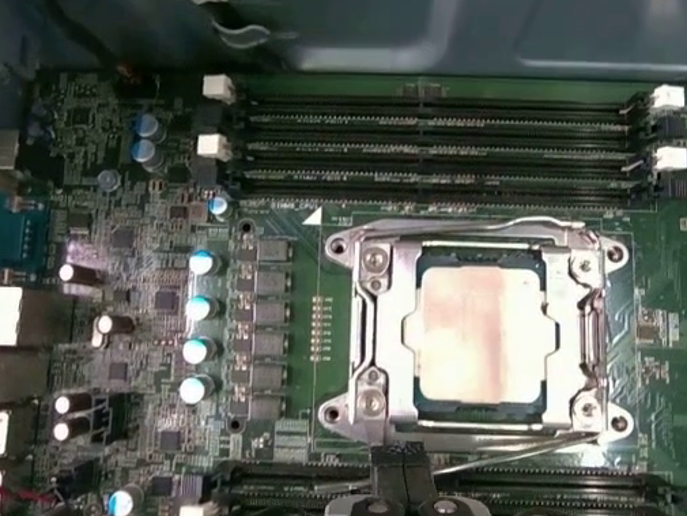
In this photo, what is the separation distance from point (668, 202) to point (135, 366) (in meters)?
0.191

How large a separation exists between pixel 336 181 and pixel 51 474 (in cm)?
13.5

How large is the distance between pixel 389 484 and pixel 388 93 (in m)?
0.128

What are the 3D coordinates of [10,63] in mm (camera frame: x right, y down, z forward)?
(-92, -54, 151)

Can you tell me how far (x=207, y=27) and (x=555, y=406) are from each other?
16.3cm

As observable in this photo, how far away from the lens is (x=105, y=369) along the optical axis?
0.184 m

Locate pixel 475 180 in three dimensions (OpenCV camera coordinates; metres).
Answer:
(0.046, -0.027, 0.185)

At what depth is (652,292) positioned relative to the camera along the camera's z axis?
0.582 feet

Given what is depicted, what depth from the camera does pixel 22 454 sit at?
0.175 metres

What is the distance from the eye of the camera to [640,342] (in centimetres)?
17.5

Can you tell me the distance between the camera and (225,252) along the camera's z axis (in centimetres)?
18.7

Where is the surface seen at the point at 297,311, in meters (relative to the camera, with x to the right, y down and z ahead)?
(-0.015, 0.018, 0.183)

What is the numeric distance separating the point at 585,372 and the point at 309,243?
0.100m

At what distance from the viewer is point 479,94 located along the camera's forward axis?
0.619 ft

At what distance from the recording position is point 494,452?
0.564 ft

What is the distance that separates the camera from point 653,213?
18.1 centimetres

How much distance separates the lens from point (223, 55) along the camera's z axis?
0.187 meters

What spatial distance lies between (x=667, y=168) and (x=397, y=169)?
8.6 cm
